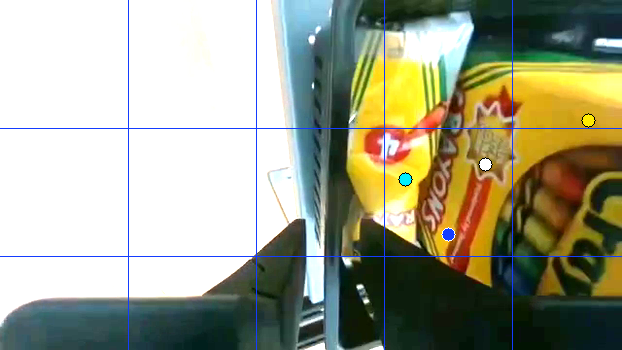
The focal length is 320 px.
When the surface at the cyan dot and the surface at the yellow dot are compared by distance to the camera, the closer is the surface at the yellow dot.
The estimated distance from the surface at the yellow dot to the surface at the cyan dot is 5 cm.
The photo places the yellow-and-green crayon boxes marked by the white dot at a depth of 9 cm.
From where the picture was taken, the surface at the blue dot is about 10 cm away.
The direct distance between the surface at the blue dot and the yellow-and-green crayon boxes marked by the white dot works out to 3 cm.
